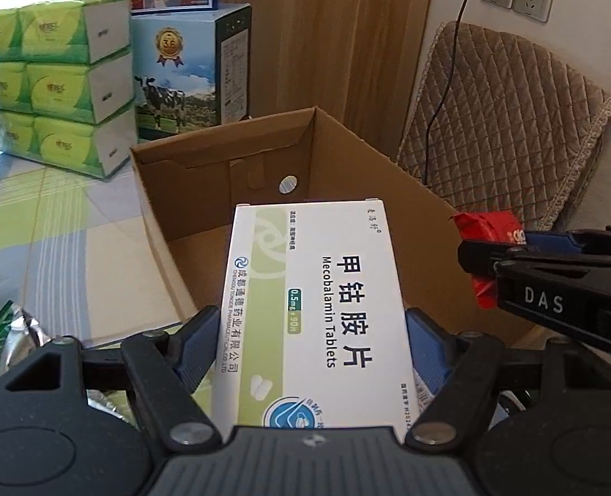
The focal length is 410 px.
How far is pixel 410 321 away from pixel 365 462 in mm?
88

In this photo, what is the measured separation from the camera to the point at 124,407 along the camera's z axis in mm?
297

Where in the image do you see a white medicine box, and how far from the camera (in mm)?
(315, 317), 148 mm

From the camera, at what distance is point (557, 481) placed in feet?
0.149

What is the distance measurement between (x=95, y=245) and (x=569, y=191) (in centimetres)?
70.6

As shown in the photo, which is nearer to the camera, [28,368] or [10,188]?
[28,368]

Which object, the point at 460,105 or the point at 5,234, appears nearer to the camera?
the point at 5,234

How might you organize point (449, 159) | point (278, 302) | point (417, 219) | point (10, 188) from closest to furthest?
point (278, 302) < point (417, 219) < point (10, 188) < point (449, 159)

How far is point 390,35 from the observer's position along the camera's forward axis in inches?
31.92

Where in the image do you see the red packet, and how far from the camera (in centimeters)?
(487, 228), 21.2 centimeters

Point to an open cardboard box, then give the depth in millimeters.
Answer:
(366,172), 404 millimeters

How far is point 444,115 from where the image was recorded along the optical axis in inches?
31.49

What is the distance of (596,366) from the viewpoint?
0.073m

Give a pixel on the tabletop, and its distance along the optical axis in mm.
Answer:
(60, 237), 440 mm

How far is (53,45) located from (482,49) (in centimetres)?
72.4

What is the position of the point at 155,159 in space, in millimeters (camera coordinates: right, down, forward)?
(-144, -83, 373)

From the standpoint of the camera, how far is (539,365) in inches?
3.35

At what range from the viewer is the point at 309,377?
0.133m

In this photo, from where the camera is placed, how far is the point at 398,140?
1.029 meters

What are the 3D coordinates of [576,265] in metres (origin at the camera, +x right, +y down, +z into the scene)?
(0.104, 0.009, 0.136)

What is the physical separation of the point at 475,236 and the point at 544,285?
87mm
